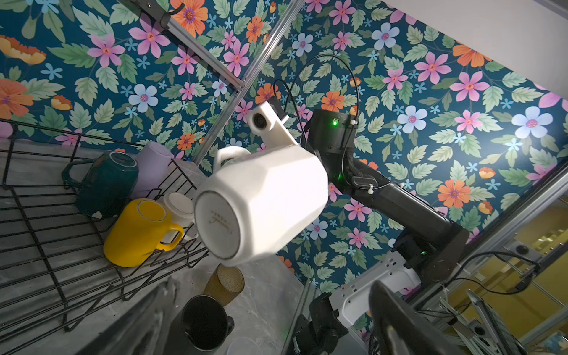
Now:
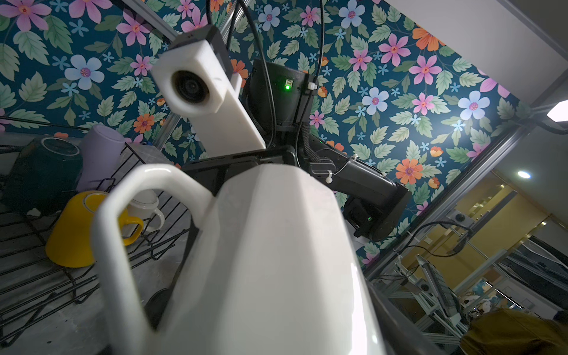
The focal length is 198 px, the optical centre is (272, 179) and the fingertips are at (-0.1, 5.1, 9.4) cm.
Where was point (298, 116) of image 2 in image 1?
[343, 143]
